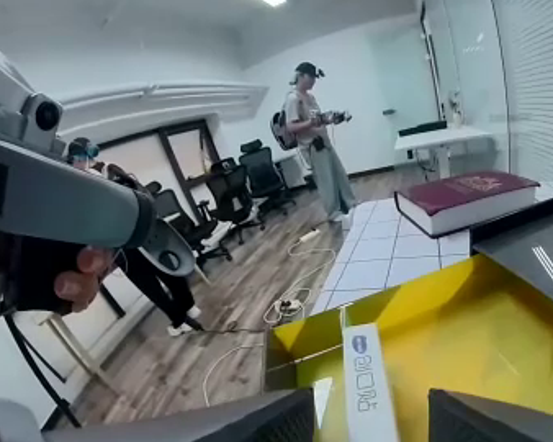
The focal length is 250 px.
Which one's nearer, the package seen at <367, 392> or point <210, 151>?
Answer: The package seen at <367, 392>
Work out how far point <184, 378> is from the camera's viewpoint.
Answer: 1.44 meters
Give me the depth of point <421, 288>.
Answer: 0.18 meters
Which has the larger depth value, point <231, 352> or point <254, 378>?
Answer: Point <231, 352>
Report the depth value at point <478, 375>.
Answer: 0.11 meters
